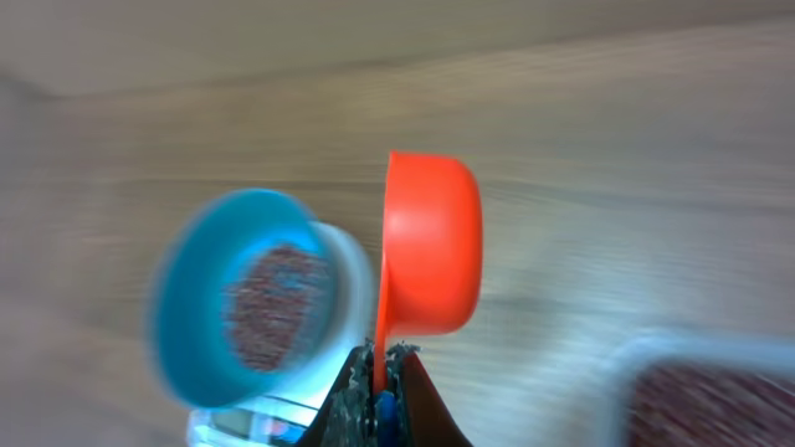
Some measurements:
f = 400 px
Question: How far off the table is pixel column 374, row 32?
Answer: 0.042 m

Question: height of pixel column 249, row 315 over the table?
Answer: 0.049 m

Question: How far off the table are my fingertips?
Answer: 0.241 m

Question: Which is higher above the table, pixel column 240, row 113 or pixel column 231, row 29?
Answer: pixel column 231, row 29

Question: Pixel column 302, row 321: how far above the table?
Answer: 0.047 m

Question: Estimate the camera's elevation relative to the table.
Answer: 0.333 m

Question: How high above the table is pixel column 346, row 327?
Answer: 0.032 m

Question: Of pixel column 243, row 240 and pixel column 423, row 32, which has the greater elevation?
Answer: pixel column 243, row 240

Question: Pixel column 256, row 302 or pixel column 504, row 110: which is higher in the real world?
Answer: pixel column 256, row 302

